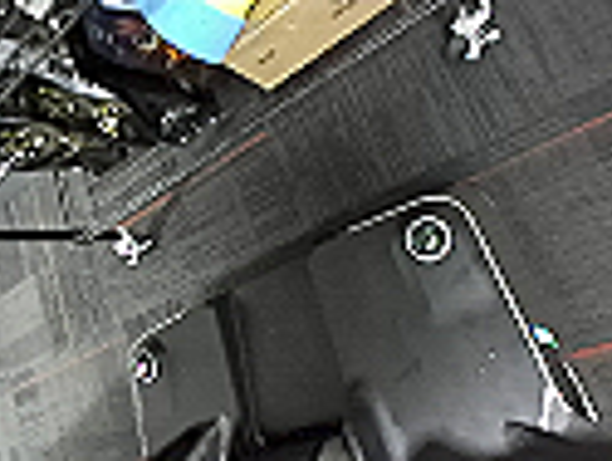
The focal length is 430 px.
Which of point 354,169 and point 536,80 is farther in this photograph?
point 354,169

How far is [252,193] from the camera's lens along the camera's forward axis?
1.011 metres

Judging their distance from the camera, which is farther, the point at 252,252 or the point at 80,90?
the point at 252,252

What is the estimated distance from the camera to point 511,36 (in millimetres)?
758

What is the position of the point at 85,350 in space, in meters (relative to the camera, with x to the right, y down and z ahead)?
(-0.668, 0.364, 1.274)

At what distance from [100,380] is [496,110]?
4.086 ft

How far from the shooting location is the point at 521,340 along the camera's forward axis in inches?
18.59

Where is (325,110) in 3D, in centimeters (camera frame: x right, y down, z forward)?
(4.2, -25.9, 92.7)

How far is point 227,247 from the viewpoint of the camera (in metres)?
1.038

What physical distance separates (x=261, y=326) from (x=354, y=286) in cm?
19.8

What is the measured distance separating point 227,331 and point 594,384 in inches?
23.77

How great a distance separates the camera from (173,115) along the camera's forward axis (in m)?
0.742

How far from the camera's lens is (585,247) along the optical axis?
705mm

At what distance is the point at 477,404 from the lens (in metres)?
0.485

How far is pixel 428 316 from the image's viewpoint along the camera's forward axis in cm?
52.6

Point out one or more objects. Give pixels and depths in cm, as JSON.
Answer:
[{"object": "dark charcoal carpet floor", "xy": [589, 115], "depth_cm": 70.2}]

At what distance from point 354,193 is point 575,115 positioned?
40.2 centimetres

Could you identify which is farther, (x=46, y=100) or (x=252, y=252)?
(x=252, y=252)
